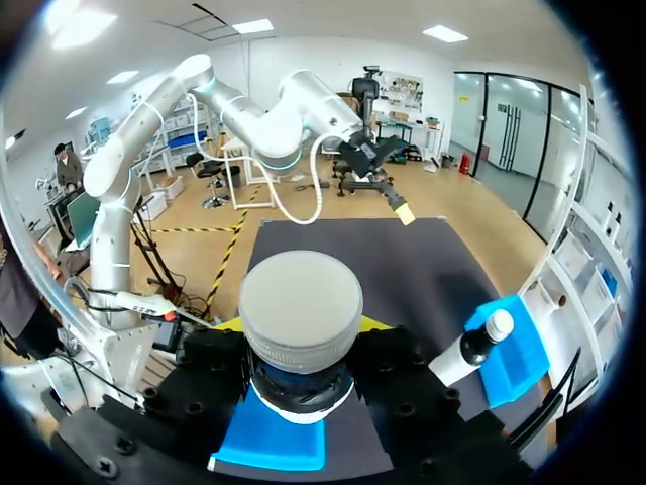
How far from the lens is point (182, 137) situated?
3.182 m

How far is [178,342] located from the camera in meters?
0.736

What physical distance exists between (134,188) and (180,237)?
1649 mm

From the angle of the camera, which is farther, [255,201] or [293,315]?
[255,201]

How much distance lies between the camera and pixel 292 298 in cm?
7.4

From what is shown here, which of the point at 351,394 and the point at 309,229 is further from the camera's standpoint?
the point at 309,229

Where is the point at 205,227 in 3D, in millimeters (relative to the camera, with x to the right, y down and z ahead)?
(-1051, -89, 1938)

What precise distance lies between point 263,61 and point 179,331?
4.233 m

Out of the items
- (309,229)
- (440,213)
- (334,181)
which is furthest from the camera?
(334,181)

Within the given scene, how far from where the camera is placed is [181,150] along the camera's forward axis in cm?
332.7

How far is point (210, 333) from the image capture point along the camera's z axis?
0.289ft

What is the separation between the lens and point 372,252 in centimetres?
57.3

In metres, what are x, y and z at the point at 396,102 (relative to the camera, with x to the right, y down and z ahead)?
(1.680, -2.664, 3.388)

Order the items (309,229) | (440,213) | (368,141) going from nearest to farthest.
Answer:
(368,141), (309,229), (440,213)

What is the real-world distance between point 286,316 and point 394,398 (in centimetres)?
4.9

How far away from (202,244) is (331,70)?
3654 millimetres

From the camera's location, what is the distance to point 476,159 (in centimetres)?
297.2

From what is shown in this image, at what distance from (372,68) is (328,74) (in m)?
1.808

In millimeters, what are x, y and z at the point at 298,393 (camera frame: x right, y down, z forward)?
(-7, 78, 85)

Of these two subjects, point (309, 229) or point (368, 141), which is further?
point (309, 229)

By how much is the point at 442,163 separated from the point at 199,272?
432.3 centimetres

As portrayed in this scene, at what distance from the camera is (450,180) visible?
294.9 centimetres

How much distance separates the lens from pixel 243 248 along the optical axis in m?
1.708
